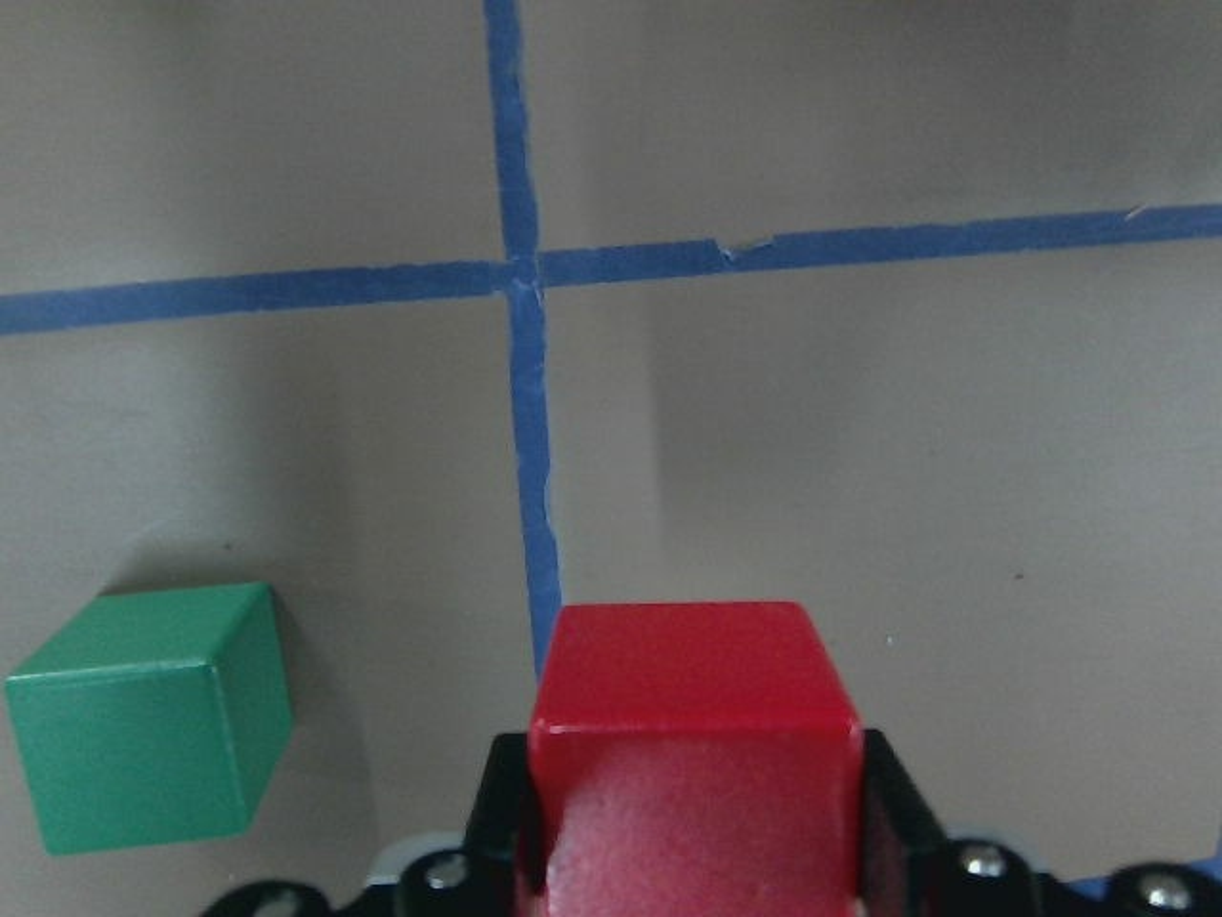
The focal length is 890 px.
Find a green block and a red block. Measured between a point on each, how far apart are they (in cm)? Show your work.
Green block: at (149, 715), depth ~ 20.9 cm
Red block: at (697, 730), depth ~ 13.5 cm
Offset across the image ~ 12.4 cm
Depth offset = 20.9 - 13.5 = 7.4 cm
Total distance = sqrt(offset across the image**2 + depth offset**2) = sqrt(12.4**2 + 7.4**2) = 14.4 cm
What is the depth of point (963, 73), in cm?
24.5
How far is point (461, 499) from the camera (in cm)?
25.8
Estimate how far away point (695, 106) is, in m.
0.239
